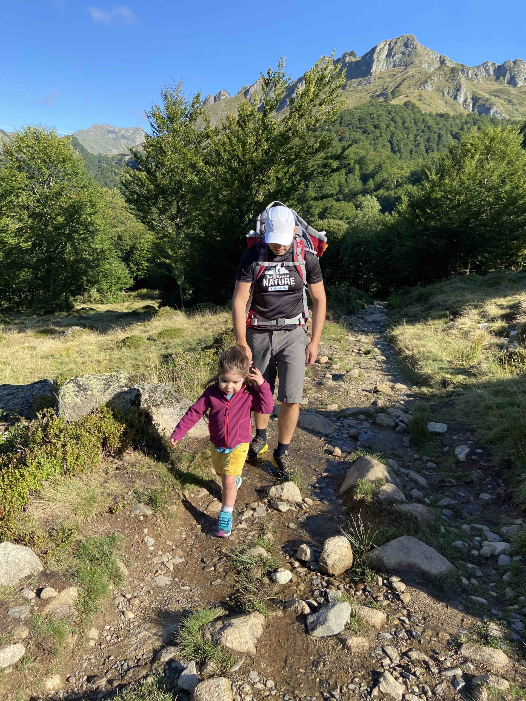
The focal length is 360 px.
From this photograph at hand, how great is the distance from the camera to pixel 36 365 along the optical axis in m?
10.5

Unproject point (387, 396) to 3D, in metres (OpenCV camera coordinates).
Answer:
(2.25, 0.83, 6.57)

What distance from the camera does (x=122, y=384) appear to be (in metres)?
4.18

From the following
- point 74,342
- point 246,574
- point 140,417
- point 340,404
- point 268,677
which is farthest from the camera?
point 74,342

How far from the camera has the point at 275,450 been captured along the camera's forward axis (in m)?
3.75

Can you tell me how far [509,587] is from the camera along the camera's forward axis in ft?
7.88

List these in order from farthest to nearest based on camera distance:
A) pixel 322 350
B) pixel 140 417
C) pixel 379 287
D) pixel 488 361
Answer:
pixel 379 287 > pixel 322 350 > pixel 488 361 > pixel 140 417

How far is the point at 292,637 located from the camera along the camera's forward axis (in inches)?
80.3

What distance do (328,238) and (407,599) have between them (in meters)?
30.8

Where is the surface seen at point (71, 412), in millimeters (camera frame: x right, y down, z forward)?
(-2002, 649, 3799)

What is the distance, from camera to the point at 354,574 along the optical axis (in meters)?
2.52

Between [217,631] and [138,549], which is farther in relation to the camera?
[138,549]

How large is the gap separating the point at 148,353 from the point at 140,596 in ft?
28.3

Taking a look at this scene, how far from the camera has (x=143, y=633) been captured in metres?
2.10

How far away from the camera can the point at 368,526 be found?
2959 mm

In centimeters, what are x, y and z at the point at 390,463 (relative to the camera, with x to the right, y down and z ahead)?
(140, 124, 400)

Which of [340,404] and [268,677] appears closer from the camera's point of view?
[268,677]

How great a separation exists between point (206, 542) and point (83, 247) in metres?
29.2

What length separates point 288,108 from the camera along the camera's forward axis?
56.1 feet

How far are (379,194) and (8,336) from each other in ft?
242

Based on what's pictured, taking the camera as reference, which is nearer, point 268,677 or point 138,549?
point 268,677

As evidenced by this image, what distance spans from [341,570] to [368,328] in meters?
12.1

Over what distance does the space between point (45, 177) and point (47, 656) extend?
31.7 metres
